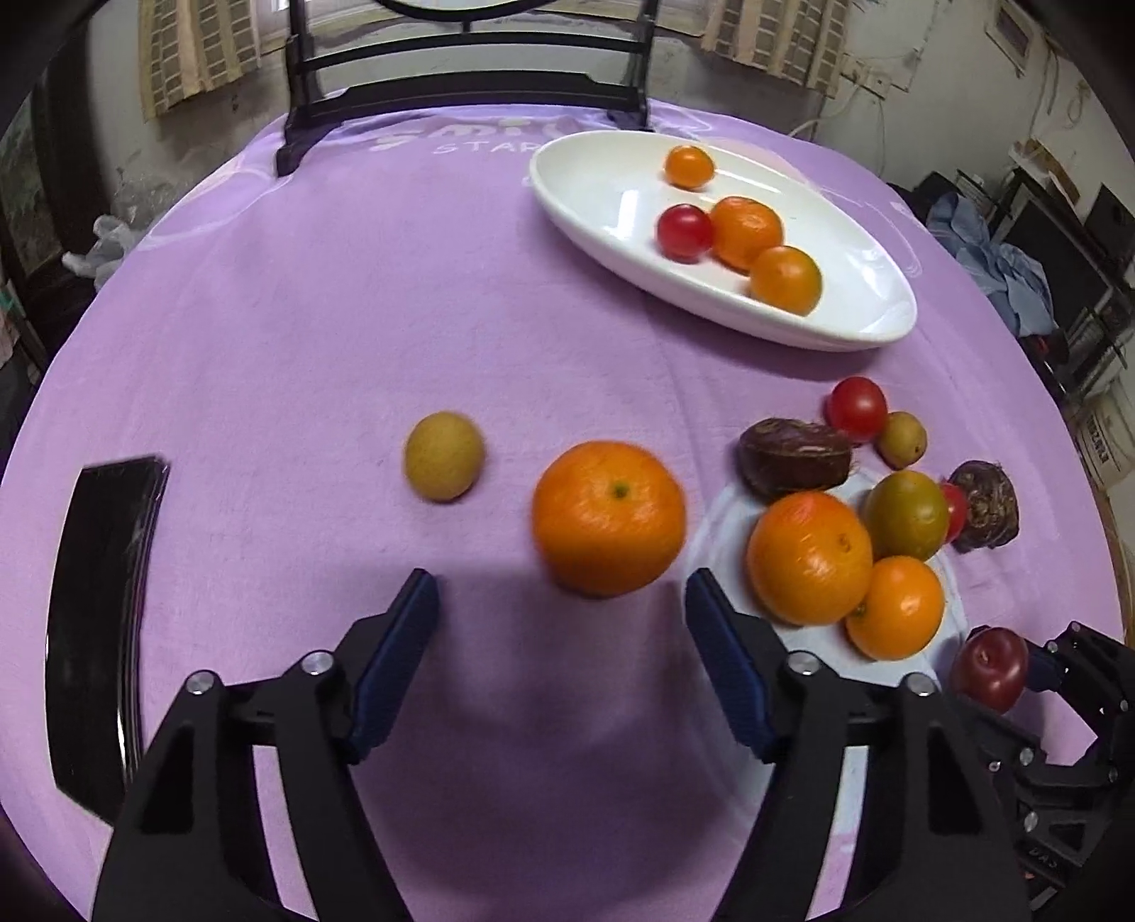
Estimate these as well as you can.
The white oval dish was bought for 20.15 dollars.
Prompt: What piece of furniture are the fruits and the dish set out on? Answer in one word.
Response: Table

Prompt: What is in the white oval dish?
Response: Some small orange fruits and a round red fruit are in the white oval dish.

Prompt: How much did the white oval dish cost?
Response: 20.15 dollars

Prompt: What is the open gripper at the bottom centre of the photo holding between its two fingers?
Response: Nothing

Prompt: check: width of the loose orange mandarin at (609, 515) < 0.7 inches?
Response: no

